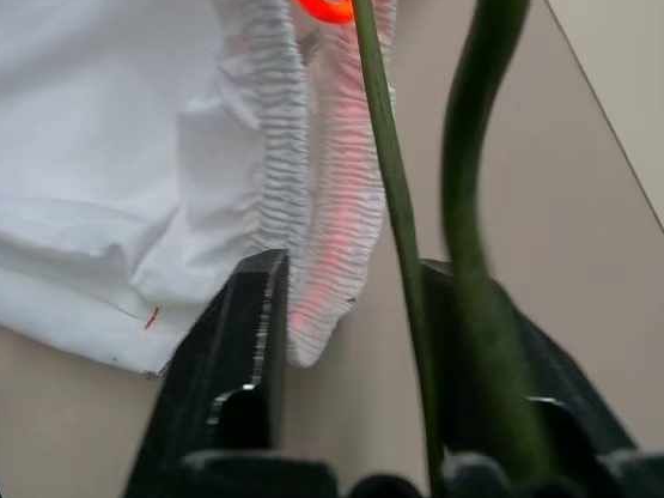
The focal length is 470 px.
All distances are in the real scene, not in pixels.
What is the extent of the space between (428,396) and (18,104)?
0.19m

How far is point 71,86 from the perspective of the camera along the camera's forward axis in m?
0.19

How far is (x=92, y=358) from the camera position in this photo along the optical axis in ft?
0.52

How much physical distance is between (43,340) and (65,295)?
0.02m

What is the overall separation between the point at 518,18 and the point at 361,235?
2.69 inches

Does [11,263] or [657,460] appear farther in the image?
[11,263]

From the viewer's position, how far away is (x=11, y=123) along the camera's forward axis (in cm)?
18.0

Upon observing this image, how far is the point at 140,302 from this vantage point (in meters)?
0.16

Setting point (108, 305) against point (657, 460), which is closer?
point (657, 460)

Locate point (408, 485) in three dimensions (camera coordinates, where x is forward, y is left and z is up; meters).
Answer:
(0.063, -0.010, -0.032)

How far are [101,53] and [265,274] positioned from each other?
0.17 m

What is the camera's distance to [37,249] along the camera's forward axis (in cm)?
16.1

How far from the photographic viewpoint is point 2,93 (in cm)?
18.2

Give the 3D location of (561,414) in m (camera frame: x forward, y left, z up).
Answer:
(0.065, -0.031, -0.023)

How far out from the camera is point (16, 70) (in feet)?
0.60

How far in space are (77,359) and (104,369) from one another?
0.033 feet

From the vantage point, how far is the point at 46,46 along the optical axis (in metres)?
0.19

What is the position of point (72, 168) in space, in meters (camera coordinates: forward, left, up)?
(0.179, 0.101, 0.031)

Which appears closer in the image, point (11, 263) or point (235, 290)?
point (235, 290)

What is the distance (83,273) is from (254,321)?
11.9cm

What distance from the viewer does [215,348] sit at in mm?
65
